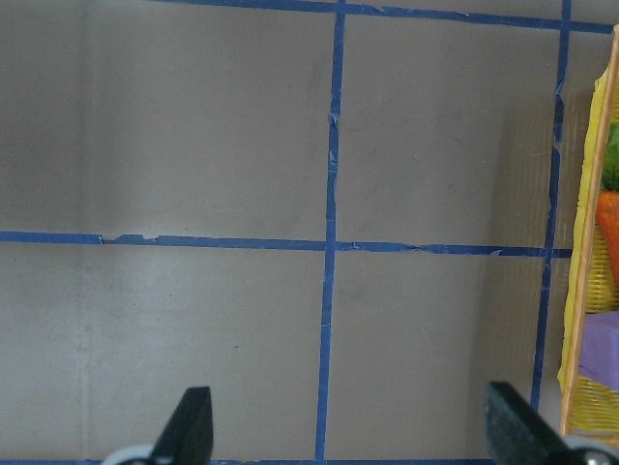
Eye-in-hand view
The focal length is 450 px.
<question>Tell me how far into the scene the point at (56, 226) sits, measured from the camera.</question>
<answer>roughly 0.443m</answer>
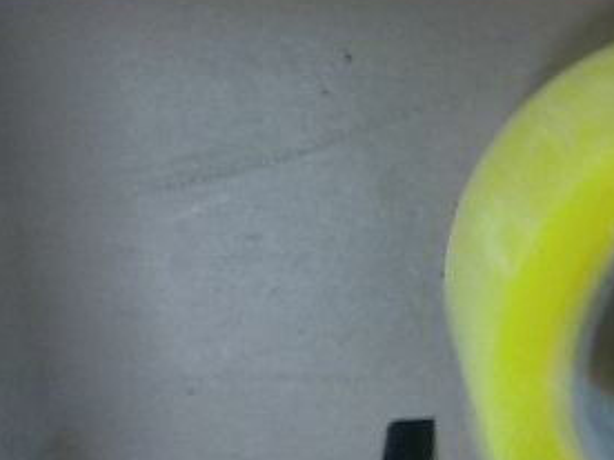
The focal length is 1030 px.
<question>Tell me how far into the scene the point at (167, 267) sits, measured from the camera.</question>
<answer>roughly 0.268m</answer>
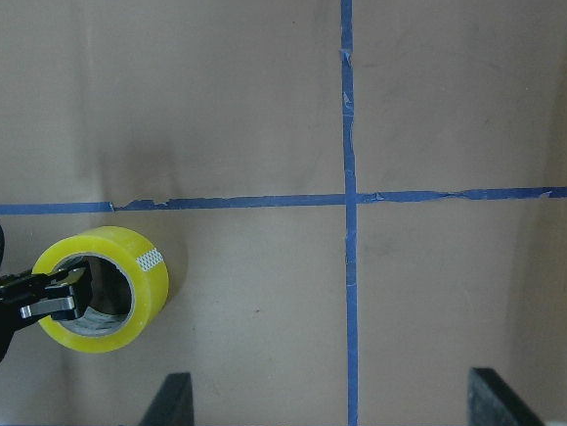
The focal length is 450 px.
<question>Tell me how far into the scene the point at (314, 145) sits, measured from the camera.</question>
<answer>roughly 0.419m</answer>
